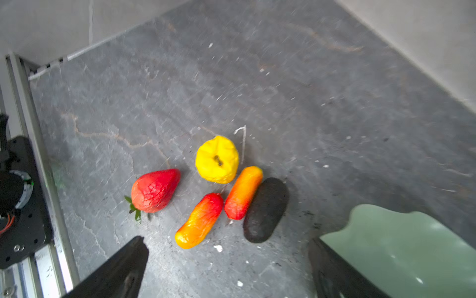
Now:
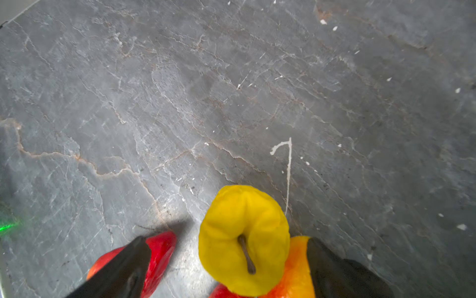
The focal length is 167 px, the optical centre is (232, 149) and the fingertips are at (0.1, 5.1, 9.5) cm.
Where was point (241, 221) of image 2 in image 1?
[216, 149]
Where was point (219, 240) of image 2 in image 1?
[206, 157]
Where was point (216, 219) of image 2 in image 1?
[204, 149]
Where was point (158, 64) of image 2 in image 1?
[171, 85]
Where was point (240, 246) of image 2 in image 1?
[215, 160]
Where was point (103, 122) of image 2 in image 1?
[135, 116]
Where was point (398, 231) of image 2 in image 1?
[297, 169]
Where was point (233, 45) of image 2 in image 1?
[215, 78]
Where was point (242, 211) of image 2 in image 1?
[217, 145]
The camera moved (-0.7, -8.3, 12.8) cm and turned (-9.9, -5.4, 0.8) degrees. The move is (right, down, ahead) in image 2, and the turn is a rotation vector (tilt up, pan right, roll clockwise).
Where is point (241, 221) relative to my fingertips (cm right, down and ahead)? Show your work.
In image 1: (216, 149)
Lens distortion: small
With the camera's turn undone = (216, 149) rotated by (9.9, 5.4, -0.8) degrees = (232, 120)
Disparity in y = 120 - 221 = -101 px
Pixels from centre = 120 - 149 = -29 px
Depth = (focal length * move down - pixels from centre * move ahead) / disparity = (167 * (-8.3) - (-29) * 12.8) / (-101) = (-1386.1 - (-371.2)) / (-101) = -1014.9 / (-101) = 10.0 cm
Right of the camera ~ 0.6 cm
Down from the camera ~ 4.1 cm
Offset = (right, down, depth) - fingertips = (0.6, 4.1, 10.0) - (0.1, 5.1, 9.5) = (0.5, -1.0, 0.5) cm
Between the fingers? maybe
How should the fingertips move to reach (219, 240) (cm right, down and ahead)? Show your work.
In image 1: (206, 157)
Lens distortion: small
With the camera's turn undone = (206, 157) rotated by (9.9, 5.4, -0.8) degrees = (222, 128)
Disparity in y = 128 - 240 = -112 px
Pixels from centre = 128 - 149 = -21 px
Depth = (focal length * move down - pixels from centre * move ahead) / disparity = (167 * (-8.3) - (-21) * 12.8) / (-112) = (-1386.1 - (-268.8)) / (-112) = -1117.3 / (-112) = 10.0 cm
Right of the camera ~ -0.8 cm
Down from the camera ~ 5.1 cm
Offset = (right, down, depth) - fingertips = (-0.8, 5.1, 10.0) - (0.1, 5.1, 9.5) = (-0.9, 0.0, 0.5) cm
Between the fingers? yes
